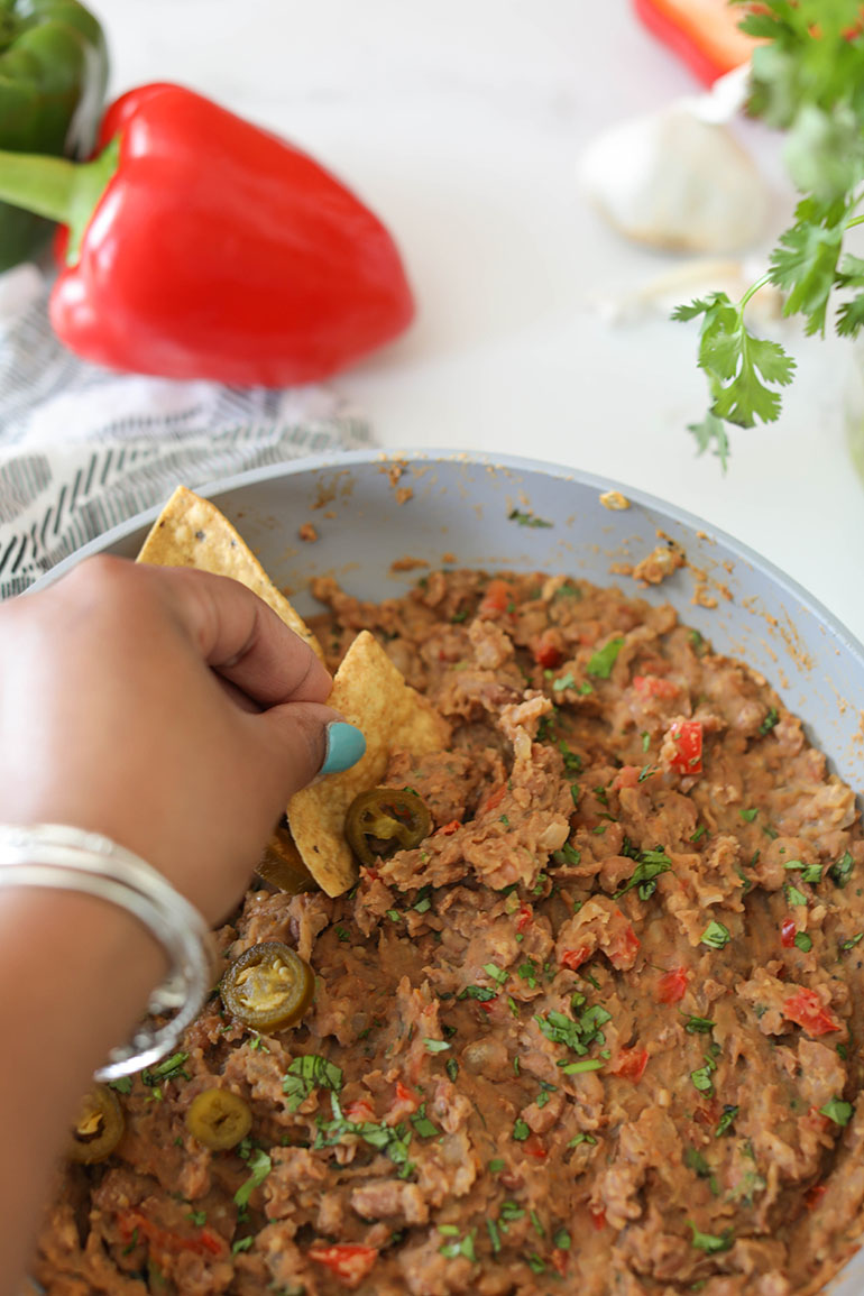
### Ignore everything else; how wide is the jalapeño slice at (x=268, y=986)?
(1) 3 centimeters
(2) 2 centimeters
(2) 2 centimeters

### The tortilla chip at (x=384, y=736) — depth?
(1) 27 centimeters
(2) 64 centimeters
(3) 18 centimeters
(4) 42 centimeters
(4) 42 centimeters

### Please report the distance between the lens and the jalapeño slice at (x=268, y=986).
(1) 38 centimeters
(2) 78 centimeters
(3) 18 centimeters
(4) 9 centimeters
(1) 38 centimeters

